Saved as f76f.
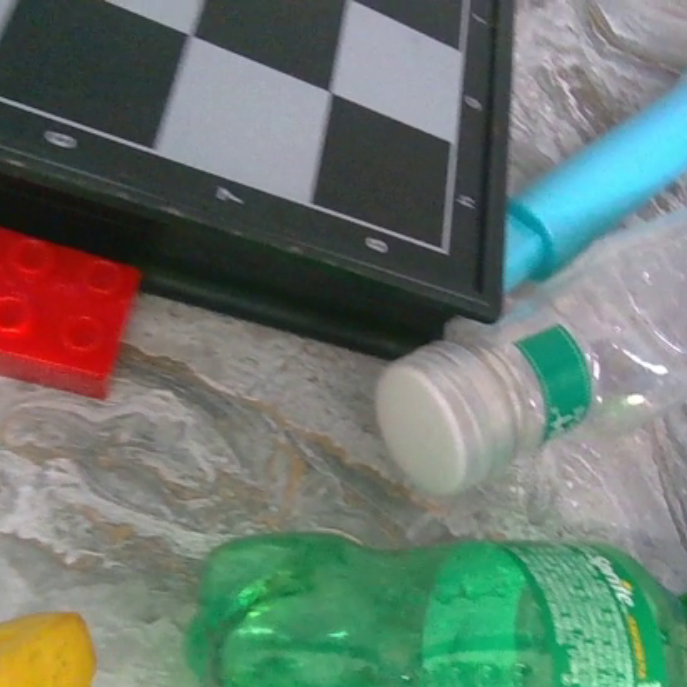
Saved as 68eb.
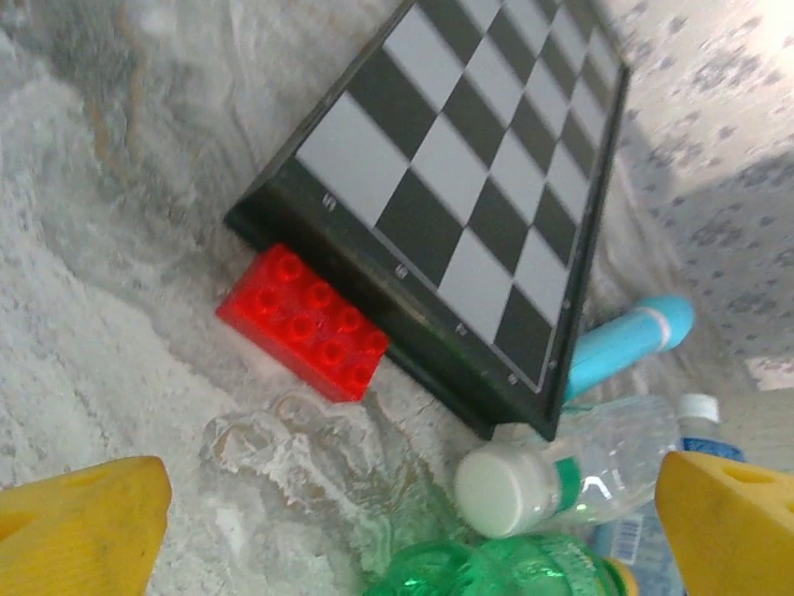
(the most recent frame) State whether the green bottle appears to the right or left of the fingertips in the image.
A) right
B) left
A
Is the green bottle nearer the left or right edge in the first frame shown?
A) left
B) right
B
